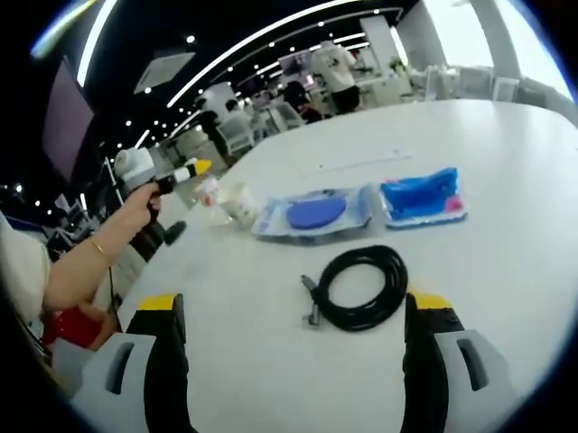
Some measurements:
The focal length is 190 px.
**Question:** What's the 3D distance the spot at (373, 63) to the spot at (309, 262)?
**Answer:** They're about 5644 mm apart.

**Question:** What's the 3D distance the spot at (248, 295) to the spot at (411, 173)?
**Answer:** They're about 351 mm apart.

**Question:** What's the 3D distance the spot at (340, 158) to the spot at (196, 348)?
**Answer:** They're about 510 mm apart.

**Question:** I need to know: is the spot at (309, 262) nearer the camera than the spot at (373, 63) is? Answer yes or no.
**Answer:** Yes

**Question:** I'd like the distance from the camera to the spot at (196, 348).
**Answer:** The camera is 197 mm from the spot at (196, 348).

